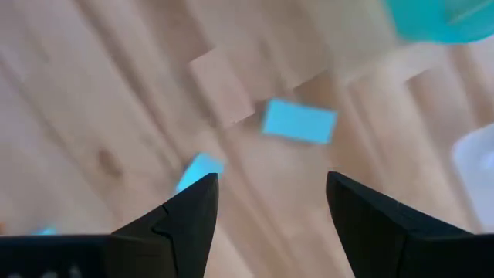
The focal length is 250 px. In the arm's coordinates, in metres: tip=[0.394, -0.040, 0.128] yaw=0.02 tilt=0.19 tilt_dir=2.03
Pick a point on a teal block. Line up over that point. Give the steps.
Teal block: pixel (297, 122)
Going straight down, the gripper lands at: (274, 134)
Error right in the picture ≈ 0.020 m
Error up in the picture ≈ 0.012 m
Picture right, in the arm's axes = (cos(yaw), sin(yaw)) = (cos(0.02), sin(0.02)) = (1.000, 0.020)
Picture up, in the arm's axes = (-sin(yaw), cos(yaw)) = (-0.020, 1.000)
Move = error right × picture right + error up × picture up = 0.020 × (1.000, 0.020) + 0.012 × (-0.020, 1.000) = (0.020, 0.012) m
Goal = tip + move = (0.394, -0.040) + (0.020, 0.012) = (0.414, -0.028) m
Distance to move = √(0.020² + 0.012²) = 0.023 m
Lined up before the move (within 0.02 m)? 0.023 ≥ 0.02, so no
